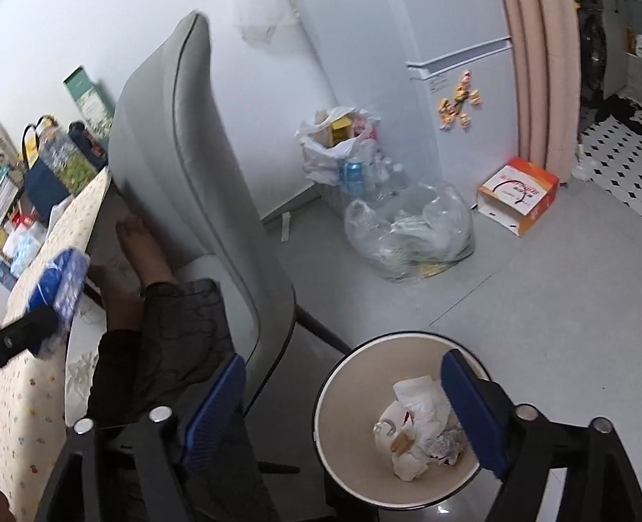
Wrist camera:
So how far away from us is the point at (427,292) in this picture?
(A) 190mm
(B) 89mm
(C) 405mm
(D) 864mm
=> D
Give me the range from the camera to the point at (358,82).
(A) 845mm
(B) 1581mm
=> A
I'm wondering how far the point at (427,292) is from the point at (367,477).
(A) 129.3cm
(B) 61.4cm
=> B
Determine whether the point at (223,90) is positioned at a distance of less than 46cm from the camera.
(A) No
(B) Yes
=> A
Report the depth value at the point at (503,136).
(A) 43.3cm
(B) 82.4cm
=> B
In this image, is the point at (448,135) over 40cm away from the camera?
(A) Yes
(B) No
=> A
